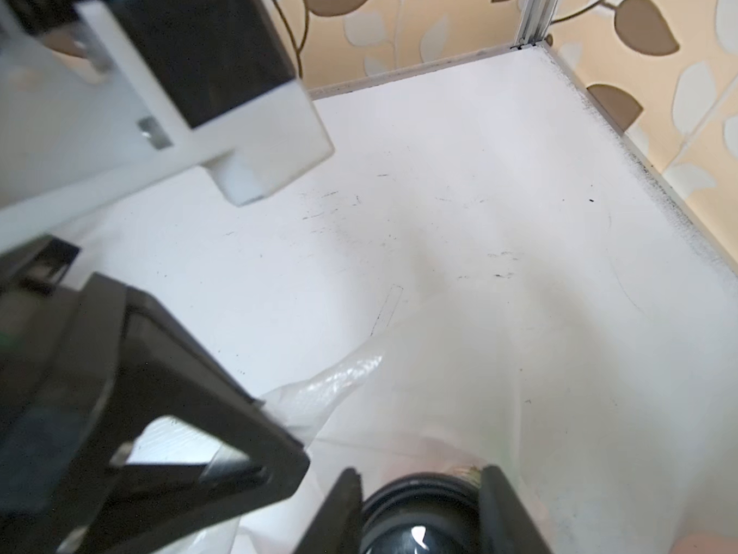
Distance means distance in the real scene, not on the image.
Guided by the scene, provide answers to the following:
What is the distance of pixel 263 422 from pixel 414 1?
1.921 feet

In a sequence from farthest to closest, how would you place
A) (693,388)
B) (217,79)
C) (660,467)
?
(693,388) > (660,467) > (217,79)

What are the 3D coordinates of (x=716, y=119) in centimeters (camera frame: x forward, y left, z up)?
(38.7, -41.6, 17.6)

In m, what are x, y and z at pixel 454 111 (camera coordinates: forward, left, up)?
(0.503, -0.123, 0.216)

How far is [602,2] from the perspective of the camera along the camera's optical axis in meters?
0.48

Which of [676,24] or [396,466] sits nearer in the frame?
[396,466]

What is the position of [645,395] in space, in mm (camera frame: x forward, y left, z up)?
(329, -275, -110)

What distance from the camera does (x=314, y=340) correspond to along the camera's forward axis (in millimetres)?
368

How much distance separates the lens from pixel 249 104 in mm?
93

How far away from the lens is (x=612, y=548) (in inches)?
10.97

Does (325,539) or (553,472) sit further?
(553,472)

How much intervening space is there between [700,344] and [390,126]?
1.438 feet

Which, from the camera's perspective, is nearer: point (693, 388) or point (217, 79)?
point (217, 79)

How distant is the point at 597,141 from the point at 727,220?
0.18m

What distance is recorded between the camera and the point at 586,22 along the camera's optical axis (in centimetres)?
51.8

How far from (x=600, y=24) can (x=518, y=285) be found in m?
0.41

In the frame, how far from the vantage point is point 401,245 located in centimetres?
41.2

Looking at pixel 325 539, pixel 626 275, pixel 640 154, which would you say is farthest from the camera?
pixel 640 154

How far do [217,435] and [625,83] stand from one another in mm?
635

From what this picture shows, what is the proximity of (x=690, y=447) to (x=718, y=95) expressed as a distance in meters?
0.37

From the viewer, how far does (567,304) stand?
1.225 feet

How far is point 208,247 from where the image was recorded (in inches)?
16.44

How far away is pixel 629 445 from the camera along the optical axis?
1.020 ft
